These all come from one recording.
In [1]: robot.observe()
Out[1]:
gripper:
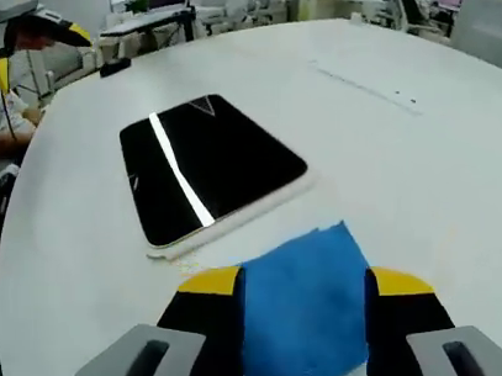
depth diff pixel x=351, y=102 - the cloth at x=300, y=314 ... 18.9cm
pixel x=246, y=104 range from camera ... 35.2cm
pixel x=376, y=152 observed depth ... 24.3cm
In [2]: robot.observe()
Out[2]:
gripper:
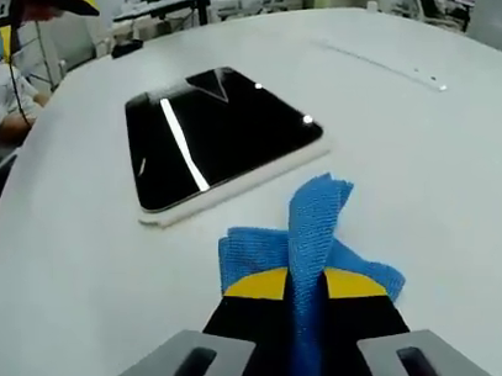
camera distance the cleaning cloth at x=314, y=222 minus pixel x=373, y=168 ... -5.5cm
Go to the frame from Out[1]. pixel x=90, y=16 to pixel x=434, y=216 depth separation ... 295.1cm
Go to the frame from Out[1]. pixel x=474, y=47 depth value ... 53.5cm
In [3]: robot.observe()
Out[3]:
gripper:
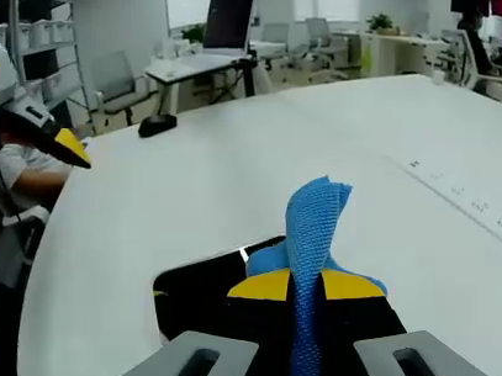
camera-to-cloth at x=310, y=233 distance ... 11.8cm
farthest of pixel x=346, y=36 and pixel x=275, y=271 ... Pixel x=346, y=36
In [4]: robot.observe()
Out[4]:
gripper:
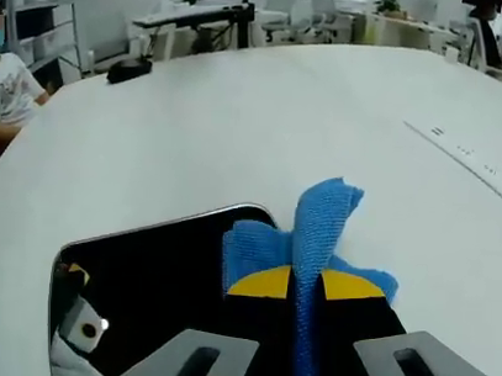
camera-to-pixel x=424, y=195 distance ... 17.1cm
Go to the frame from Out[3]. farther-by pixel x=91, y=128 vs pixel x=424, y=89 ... 253.8cm
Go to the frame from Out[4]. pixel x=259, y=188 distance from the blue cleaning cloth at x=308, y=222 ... 8.0cm
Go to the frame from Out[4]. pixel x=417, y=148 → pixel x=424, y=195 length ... 7.4cm
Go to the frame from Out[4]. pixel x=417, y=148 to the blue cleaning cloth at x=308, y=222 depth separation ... 10.0cm
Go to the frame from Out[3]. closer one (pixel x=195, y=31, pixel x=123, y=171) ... Pixel x=123, y=171
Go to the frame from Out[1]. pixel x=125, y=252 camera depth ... 19.2cm
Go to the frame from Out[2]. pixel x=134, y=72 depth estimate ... 43.6cm
